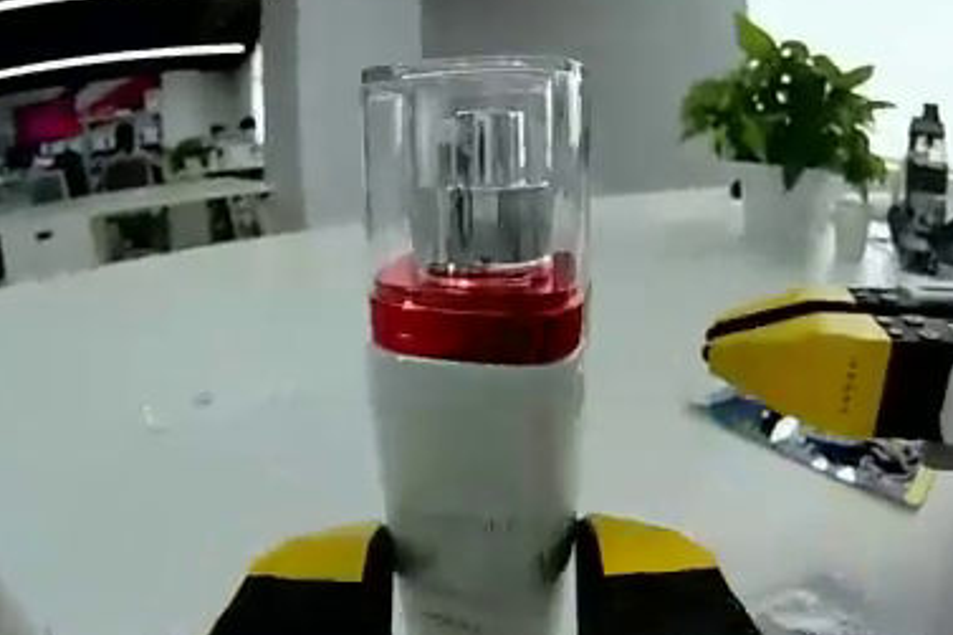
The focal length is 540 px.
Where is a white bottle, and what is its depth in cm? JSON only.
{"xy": [473, 140], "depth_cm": 8.1}
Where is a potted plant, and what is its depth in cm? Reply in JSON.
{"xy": [787, 115], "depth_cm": 71.5}
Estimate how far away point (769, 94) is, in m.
0.744
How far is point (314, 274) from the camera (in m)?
0.622
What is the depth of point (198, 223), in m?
3.865
